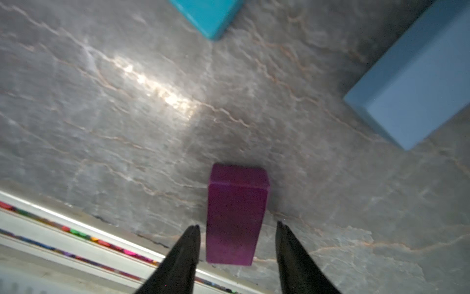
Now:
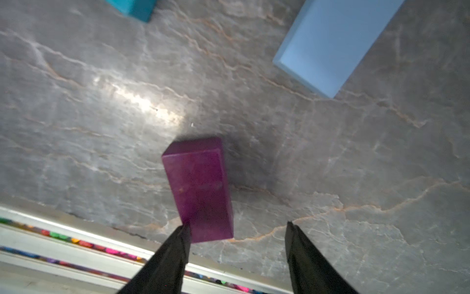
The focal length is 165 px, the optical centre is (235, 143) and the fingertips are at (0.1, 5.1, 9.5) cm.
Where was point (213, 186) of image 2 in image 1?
[250, 219]
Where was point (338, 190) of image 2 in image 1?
[372, 227]
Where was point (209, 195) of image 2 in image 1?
[244, 225]
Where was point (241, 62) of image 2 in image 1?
[308, 94]
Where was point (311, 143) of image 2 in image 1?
[358, 181]
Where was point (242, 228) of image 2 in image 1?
[266, 250]
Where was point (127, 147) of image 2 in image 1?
[167, 162]
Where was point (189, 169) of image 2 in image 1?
[232, 200]
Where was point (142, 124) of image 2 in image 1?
[188, 142]
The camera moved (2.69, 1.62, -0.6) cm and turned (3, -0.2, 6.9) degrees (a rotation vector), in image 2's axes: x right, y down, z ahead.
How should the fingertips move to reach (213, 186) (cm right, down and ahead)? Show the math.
Same point in image 1: (250, 219)
Lens distortion: small
Without the rotation = (250, 219) rotated by (-3, 0.2, -6.9) degrees = (261, 227)
Parallax in x = 261 − 213 = 48 px
Pixels from centre = 261 − 235 = 26 px
Depth = (focal length × move right − pixels from centre × move ahead) ÷ parallax = (165 × 2.69 − 26 × (-0.6)) ÷ 48 = (443.85 − (-15.6)) ÷ 48 = 459.45 ÷ 48 = 9.6 cm
Right of the camera ≈ -1.3 cm
Down from the camera ≈ 2.3 cm
Offset = (right, down, depth) − fingertips = (-1.3, 2.3, 9.6) − (0.1, 5.1, 9.5) = (-1.4, -2.8, 0.1) cm
Is that point where the fingertips would close? no
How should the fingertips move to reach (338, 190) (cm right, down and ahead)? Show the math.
Same point in image 1: (372, 227)
Lens distortion: small
Without the rotation = (372, 227) rotated by (-3, 0.2, -6.9) degrees = (386, 221)
Parallax in x = 386 − 338 = 48 px
Pixels from centre = 386 − 235 = 151 px
Depth = (focal length × move right − pixels from centre × move ahead) ÷ parallax = (165 × 2.69 − 151 × (-0.6)) ÷ 48 = (443.85 − (-90.6)) ÷ 48 = 534.45 ÷ 48 = 11.1 cm
Right of the camera ≈ 6.9 cm
Down from the camera ≈ 3.0 cm
Offset = (right, down, depth) − fingertips = (6.9, 3.0, 11.1) − (0.1, 5.1, 9.5) = (6.8, -2.1, 1.6) cm
Is that point where the fingertips would close? no
